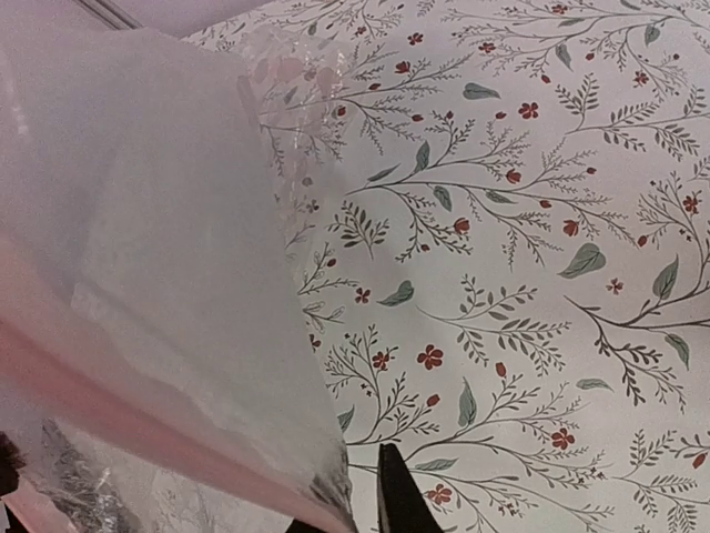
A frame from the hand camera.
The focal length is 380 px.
The green leaf @ (x=588, y=260) is how far from the camera? (in centimetres) Format: JSON
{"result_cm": 21.6}
State whether the green leaf @ (x=588, y=260) appears left or right of the gripper. Format: JSON
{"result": "right"}
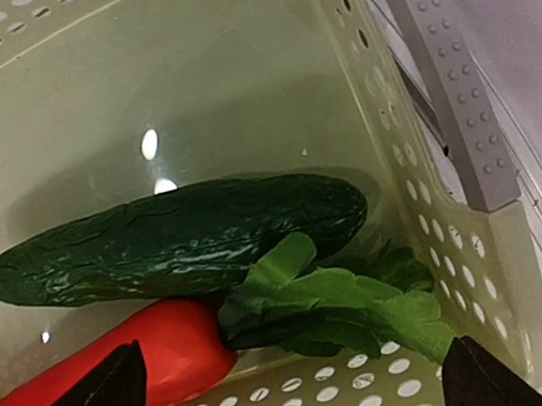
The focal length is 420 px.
The dark green cucumber @ (x=192, y=239) is how far from the camera? (in centimetres) Format: JSON
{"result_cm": 13.8}
State whether the red fruit @ (x=186, y=357) appears left or right of the gripper. Format: JSON
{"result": "left"}
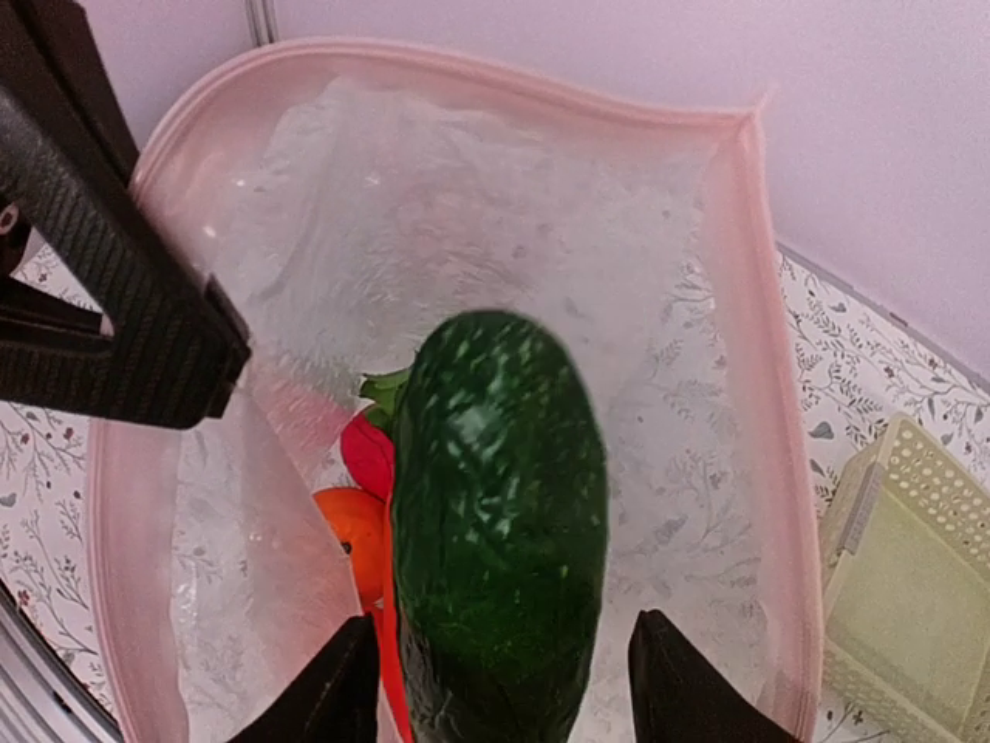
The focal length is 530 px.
The dark green cucumber @ (x=500, y=502) is how far from the camera? (in centimetres) Format: JSON
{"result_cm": 7.9}
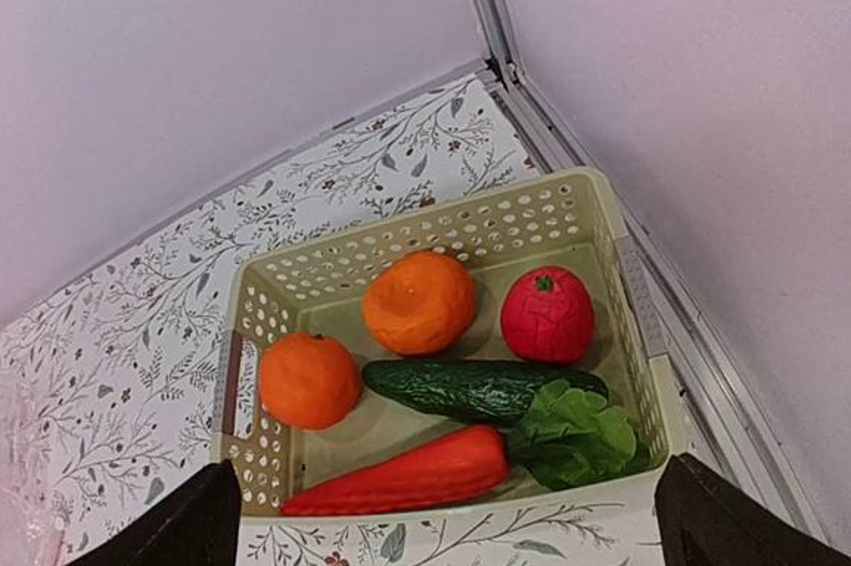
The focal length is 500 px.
The long red-orange vegetable @ (x=460, y=466) is how far from the camera? (in centimetres) Format: JSON
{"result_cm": 28.7}
